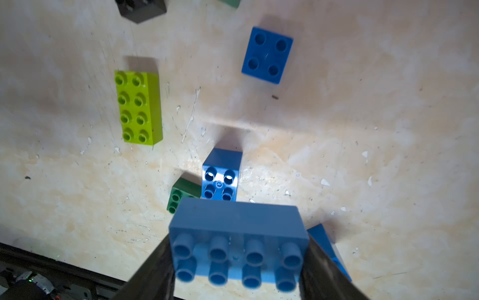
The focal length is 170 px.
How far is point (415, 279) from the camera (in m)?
0.190
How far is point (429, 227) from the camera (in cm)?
17.0
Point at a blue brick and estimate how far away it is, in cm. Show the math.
Location: (245, 242)
Edges: (170, 239), (305, 250)
Size in pixels = √((305 - 170)² + (250 - 239)²) = 135 px
Real size ≈ 6.2 cm
Distance from the camera = focal length × real size / size in pixels = 170 × 6.2 / 135 = 7.8 cm
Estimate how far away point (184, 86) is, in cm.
16.4
